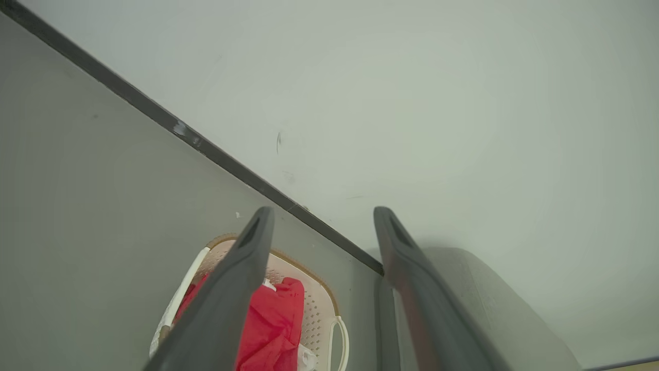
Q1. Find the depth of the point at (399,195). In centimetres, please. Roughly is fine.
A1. Depth: 67 cm.

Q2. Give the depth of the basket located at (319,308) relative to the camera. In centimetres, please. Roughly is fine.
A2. It's roughly 50 cm from the lens.

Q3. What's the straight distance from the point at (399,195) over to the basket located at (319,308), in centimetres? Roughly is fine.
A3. Straight line: 34 cm.

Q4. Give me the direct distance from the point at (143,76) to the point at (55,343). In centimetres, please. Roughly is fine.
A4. approx 50 cm

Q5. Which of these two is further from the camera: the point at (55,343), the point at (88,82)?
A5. The point at (88,82) is more distant.

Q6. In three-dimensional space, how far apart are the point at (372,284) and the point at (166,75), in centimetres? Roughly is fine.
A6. They're about 82 cm apart.

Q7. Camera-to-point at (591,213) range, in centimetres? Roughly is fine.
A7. It's 63 cm away.

